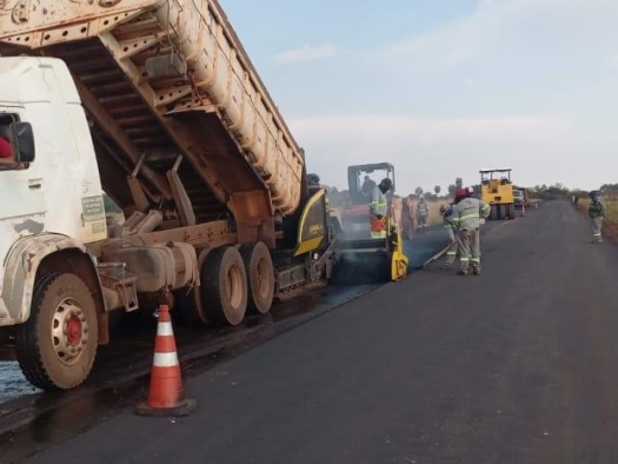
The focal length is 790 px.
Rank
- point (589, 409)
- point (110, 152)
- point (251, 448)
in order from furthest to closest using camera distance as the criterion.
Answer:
1. point (110, 152)
2. point (589, 409)
3. point (251, 448)

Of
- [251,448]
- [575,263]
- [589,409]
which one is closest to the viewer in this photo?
[251,448]

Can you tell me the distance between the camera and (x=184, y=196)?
32.9ft

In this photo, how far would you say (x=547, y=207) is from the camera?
2730 inches

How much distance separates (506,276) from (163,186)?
7.24 meters

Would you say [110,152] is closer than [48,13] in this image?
No

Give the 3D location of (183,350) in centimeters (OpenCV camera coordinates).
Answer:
(-136, 128, 843)

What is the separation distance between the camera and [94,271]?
6875 mm

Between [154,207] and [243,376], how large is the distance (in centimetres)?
376

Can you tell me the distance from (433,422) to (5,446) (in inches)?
113

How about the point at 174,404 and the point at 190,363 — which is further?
the point at 190,363

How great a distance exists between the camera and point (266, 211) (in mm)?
11090

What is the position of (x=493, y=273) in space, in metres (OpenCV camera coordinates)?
(3.41, 0.79, 15.18)

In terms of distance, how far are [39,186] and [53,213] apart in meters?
0.27

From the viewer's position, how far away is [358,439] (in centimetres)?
507

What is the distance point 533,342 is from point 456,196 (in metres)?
7.33

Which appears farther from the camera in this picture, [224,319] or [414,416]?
[224,319]

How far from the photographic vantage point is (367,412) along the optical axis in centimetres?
570

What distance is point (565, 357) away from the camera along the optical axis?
25.0 ft

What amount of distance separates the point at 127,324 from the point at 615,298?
6842mm

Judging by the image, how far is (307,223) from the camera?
42.4ft

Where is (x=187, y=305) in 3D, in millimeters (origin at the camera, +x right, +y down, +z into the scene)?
(-1493, 905, 9632)

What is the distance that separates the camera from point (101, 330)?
6.95m
